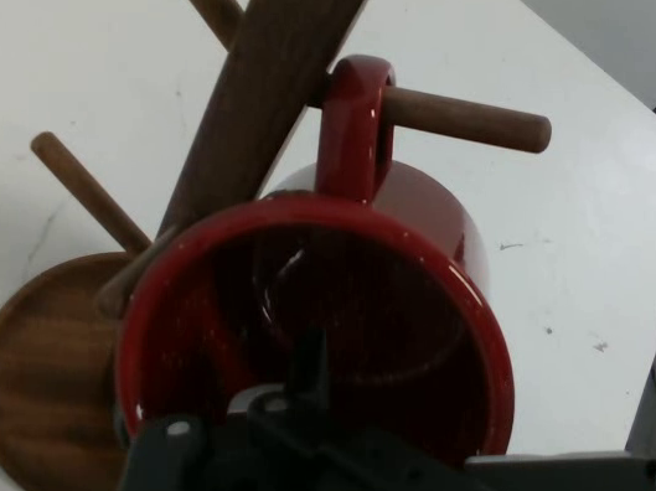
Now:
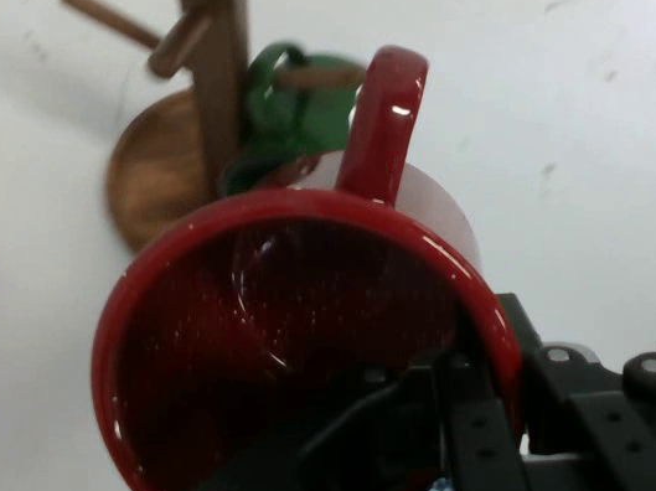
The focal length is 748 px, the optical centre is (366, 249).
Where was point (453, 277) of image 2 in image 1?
moved
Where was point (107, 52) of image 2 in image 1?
[38, 178]
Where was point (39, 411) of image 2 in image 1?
out of view
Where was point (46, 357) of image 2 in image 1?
out of view
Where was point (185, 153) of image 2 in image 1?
[97, 317]
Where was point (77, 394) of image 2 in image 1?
out of view
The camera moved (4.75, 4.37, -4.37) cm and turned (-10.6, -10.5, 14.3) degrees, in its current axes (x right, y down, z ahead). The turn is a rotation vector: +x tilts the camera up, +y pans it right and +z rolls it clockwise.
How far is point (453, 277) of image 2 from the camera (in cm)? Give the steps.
Match in image 1: it moved, so can't triangulate
Estimated depth ≈ 15.3 cm
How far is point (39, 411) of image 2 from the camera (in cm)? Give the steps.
Match in image 1: out of view, so can't triangulate
Estimated depth ≈ 40.6 cm
